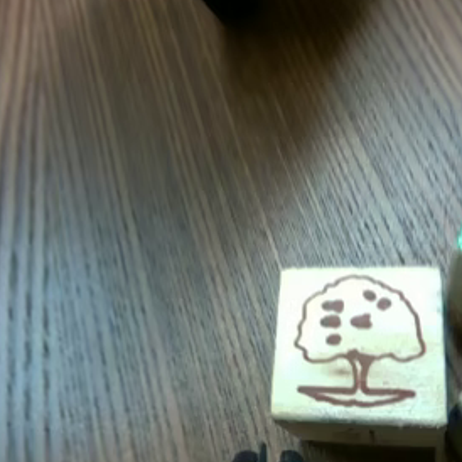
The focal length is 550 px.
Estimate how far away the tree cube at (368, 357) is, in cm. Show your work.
Real span ≈ 2.9 cm
Edge pixels: (275, 357), (444, 357)
Span in pixels = 444 - 275 = 169 px
Distance = focal length × real span / span in pixels = 550 × 2.9 / 169 = 9.4 cm
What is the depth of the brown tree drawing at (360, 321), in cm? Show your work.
Real span ≈ 2.4 cm
Edge pixels: (360, 275), (360, 405)
Span in pixels = 405 - 275 = 130 px
Distance = focal length × real span / span in pixels = 550 × 2.4 / 130 = 10.2 cm
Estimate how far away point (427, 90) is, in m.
0.152
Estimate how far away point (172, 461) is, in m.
0.127
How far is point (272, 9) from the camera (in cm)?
17.7
